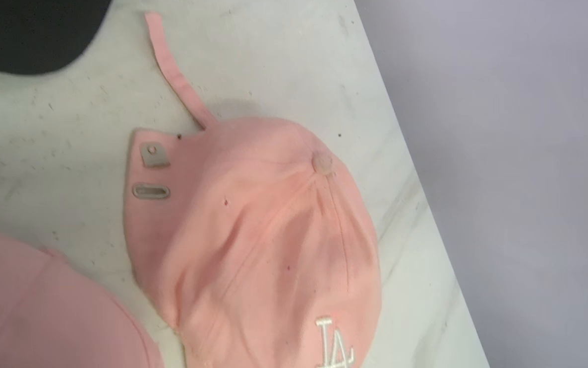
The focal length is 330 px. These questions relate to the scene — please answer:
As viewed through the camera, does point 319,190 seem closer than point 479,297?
Yes

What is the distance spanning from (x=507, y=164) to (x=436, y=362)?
0.888 feet

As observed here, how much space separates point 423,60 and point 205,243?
47.7cm

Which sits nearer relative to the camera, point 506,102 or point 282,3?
point 282,3

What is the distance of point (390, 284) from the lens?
1.218ft

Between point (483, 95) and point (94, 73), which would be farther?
point (483, 95)

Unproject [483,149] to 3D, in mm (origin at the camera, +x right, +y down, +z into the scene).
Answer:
(270, -45, 498)

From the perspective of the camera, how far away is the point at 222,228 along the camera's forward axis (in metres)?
0.212

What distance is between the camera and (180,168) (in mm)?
248

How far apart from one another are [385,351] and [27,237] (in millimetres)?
314

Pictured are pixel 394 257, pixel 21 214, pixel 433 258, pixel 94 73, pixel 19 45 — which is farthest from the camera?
pixel 433 258

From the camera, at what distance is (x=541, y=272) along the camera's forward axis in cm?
46.2

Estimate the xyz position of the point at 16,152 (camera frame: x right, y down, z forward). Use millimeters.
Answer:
(-167, -17, 191)

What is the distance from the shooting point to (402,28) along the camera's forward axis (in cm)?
56.7

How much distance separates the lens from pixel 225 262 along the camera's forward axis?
204 millimetres

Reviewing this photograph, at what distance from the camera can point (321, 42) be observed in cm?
44.5

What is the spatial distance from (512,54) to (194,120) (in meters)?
0.427

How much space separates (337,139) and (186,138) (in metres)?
0.191

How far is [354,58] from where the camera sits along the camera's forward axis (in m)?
0.486

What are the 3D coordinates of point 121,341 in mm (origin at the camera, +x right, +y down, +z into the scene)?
(-77, 65, 140)

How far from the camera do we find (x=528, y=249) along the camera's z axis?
0.470 m

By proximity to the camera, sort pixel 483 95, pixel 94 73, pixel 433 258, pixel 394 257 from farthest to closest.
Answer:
pixel 483 95, pixel 433 258, pixel 394 257, pixel 94 73

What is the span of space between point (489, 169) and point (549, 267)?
0.142 m
